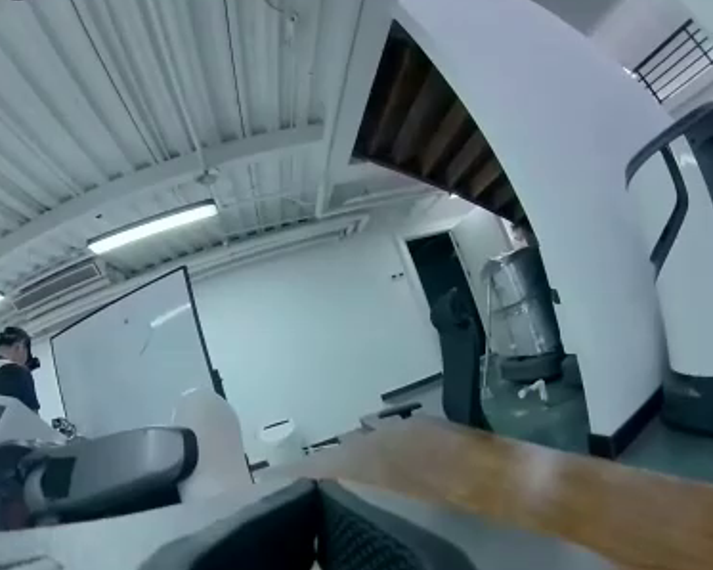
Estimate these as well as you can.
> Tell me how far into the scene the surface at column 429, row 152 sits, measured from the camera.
2.61 m
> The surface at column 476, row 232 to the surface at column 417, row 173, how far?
1.59 m
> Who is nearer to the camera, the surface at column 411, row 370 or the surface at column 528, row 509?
The surface at column 528, row 509
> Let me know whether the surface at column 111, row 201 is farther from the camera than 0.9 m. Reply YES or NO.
YES
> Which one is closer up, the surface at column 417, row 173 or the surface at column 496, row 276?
The surface at column 496, row 276
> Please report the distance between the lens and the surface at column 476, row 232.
3.93 m
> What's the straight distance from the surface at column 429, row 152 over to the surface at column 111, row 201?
2.70 m
